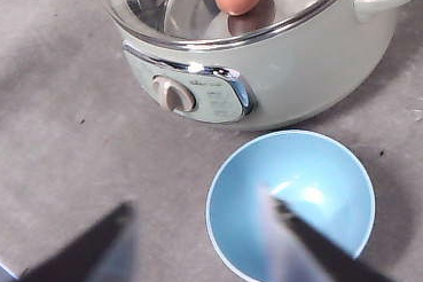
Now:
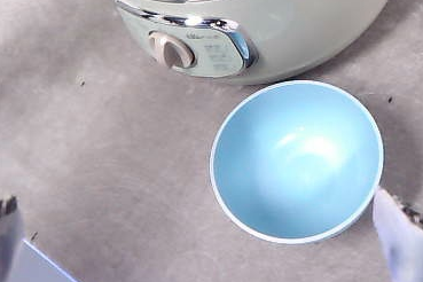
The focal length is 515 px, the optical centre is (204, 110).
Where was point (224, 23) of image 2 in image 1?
[226, 72]
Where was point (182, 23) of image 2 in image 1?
[185, 69]
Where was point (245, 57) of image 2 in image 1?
[245, 105]
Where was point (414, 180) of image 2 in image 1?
[404, 233]
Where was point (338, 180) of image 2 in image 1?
[330, 229]
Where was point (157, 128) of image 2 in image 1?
[154, 169]
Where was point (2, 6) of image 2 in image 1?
[7, 41]
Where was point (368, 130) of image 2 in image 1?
[360, 181]
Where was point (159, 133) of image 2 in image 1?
[156, 174]
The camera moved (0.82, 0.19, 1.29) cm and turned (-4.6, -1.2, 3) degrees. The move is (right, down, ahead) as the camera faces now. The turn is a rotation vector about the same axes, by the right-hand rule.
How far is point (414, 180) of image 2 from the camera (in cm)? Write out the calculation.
Same point in image 1: (404, 233)
Lens distortion: small
Without the rotation = (404, 233) rotated by (4.6, 1.2, -3) degrees = (418, 180)
Disparity in x = 418 − 414 = 4 px, too small to triangulate
Estimated depth ≈ 37.4 cm
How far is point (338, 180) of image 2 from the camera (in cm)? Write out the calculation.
Same point in image 1: (330, 229)
Lens distortion: small
Without the rotation = (330, 229) rotated by (4.6, 1.2, -3) degrees = (344, 180)
Disparity in x = 344 − 338 = 6 px, too small to triangulate
Estimated depth ≈ 37.9 cm
